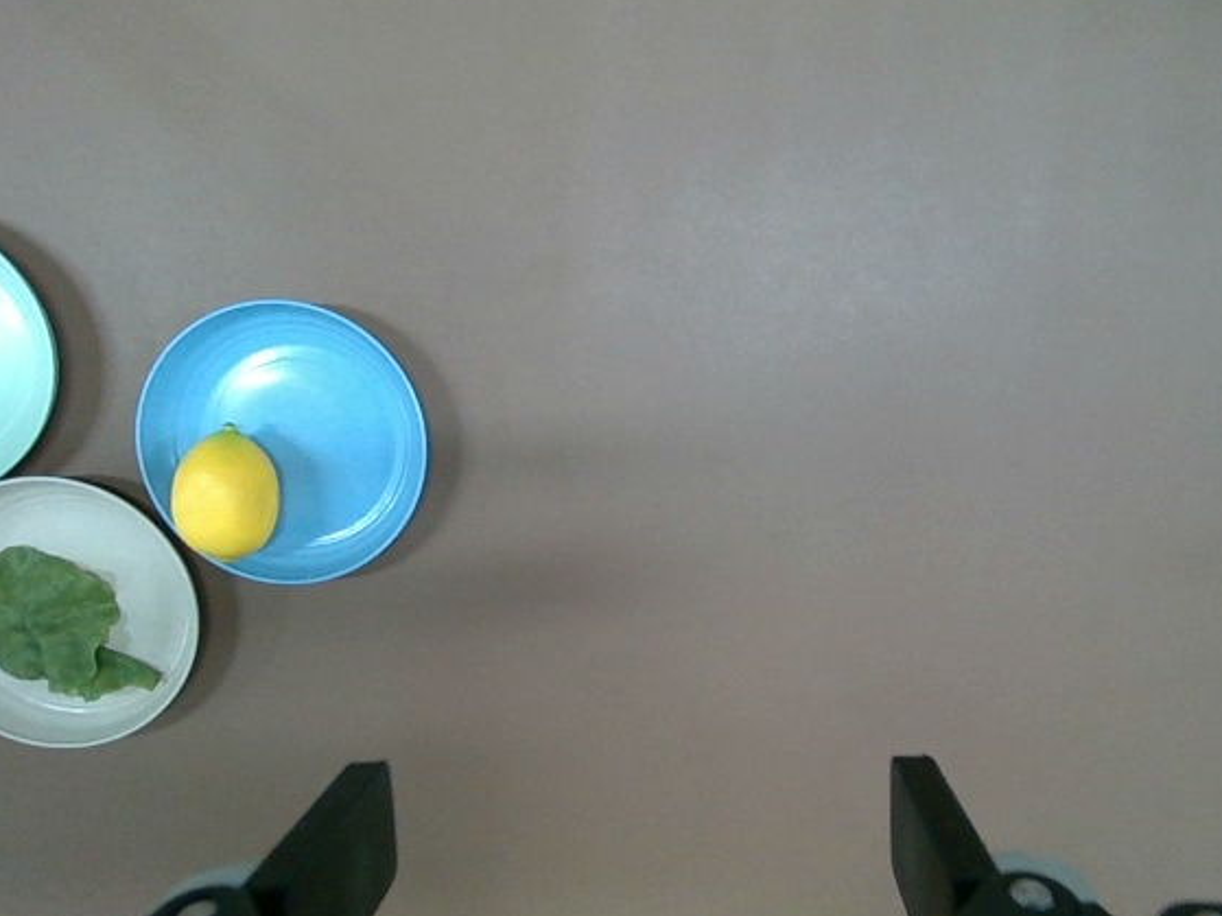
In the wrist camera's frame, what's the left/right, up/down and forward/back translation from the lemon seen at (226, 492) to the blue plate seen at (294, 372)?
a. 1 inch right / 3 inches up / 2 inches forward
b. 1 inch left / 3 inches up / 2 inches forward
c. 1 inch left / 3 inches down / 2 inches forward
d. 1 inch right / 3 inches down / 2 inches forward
a
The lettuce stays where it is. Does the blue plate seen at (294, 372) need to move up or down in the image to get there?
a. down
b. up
a
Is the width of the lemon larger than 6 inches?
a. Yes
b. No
b
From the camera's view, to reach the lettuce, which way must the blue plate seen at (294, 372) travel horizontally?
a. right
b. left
b
